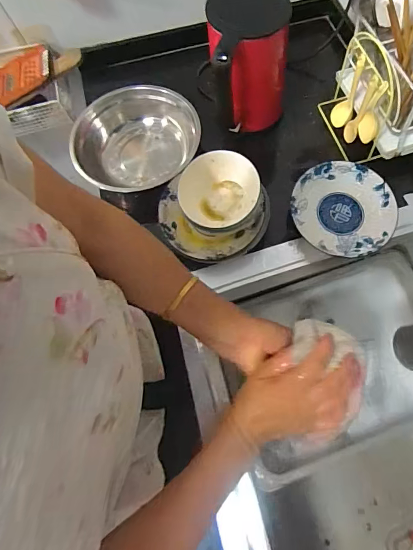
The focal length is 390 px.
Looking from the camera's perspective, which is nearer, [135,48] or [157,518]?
[157,518]

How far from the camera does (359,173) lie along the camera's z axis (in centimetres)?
64.6

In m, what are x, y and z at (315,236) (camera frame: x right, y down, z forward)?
(0.188, -0.074, 0.644)

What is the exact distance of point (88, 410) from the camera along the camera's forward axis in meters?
0.292

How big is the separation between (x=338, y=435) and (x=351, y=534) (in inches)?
9.00

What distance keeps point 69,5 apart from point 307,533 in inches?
40.56

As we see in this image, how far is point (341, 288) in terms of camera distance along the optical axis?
26.58 inches

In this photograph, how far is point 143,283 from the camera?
1.446 feet

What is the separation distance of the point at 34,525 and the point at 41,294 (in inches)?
4.54

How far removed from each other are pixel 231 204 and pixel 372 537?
1.990ft

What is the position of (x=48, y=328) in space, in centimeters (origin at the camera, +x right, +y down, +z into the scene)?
(-9.1, 2.4, 26.0)

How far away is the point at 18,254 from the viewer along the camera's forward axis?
244mm

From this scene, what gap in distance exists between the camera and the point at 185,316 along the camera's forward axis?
0.464 m

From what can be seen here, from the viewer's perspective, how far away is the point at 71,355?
275 millimetres

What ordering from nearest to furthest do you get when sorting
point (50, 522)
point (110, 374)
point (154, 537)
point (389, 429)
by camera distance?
point (50, 522), point (110, 374), point (154, 537), point (389, 429)

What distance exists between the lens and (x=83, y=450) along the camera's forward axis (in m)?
0.288

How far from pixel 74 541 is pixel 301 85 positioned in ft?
2.762

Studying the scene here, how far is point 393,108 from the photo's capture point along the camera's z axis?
21.77 inches

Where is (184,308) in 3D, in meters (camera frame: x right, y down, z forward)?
(-0.020, 0.027, 0.460)

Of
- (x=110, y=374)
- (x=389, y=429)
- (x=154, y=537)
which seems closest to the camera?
(x=110, y=374)

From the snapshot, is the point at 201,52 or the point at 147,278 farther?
the point at 201,52

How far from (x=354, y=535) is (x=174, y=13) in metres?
1.027

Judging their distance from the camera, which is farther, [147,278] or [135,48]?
[135,48]
